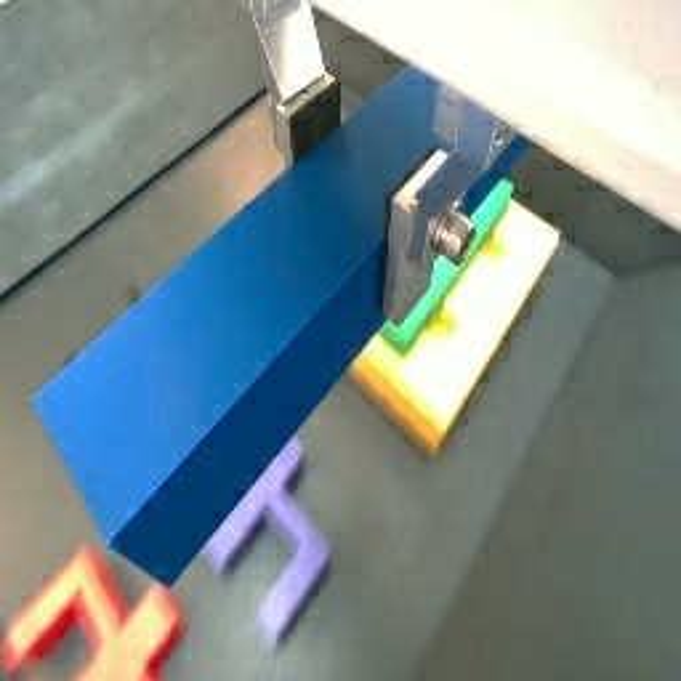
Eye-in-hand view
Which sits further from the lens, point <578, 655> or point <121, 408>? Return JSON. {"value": "point <578, 655>"}
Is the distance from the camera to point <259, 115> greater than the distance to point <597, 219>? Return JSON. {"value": true}
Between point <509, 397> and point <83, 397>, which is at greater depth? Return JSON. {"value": "point <509, 397>"}
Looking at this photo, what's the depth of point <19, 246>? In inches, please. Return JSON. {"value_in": 19.8}
